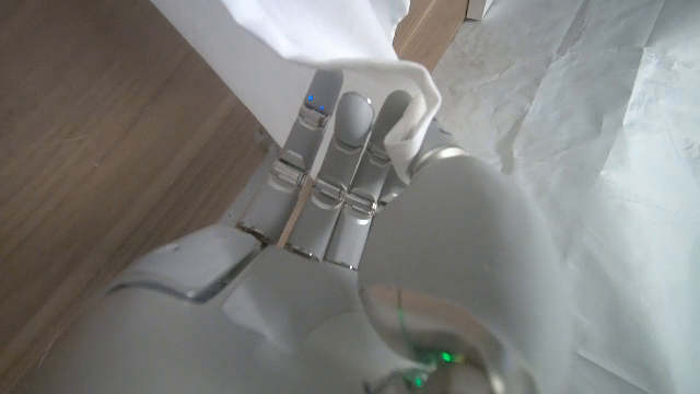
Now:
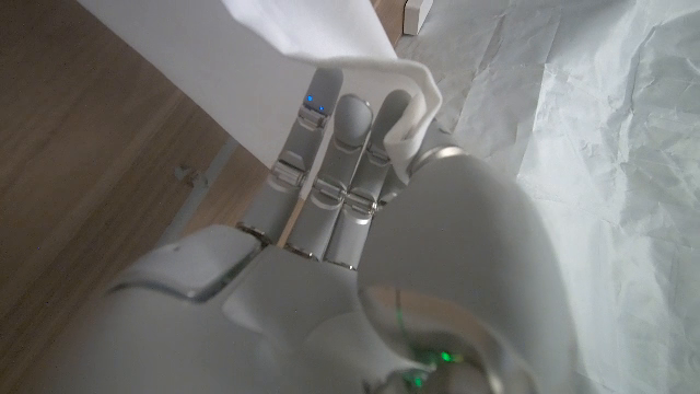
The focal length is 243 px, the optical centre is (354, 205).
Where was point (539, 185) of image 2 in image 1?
[628, 186]
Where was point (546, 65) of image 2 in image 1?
[645, 49]
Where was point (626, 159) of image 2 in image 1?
out of view
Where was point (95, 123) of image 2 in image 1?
[199, 78]
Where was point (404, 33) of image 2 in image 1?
[467, 18]
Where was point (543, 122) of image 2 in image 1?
[637, 114]
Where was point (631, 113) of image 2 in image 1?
out of view
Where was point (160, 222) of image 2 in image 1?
[237, 184]
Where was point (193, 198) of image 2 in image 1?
[265, 165]
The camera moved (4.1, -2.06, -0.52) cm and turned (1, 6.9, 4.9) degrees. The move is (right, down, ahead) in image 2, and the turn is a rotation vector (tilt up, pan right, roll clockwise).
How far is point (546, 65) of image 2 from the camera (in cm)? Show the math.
Same point in image 1: (645, 49)
Lens distortion: small, but non-square pixels can throw off triangulation
Depth ~ 48.1 cm
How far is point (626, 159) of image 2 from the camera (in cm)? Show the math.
Same point in image 1: out of view, so can't triangulate
Depth ~ 44.5 cm
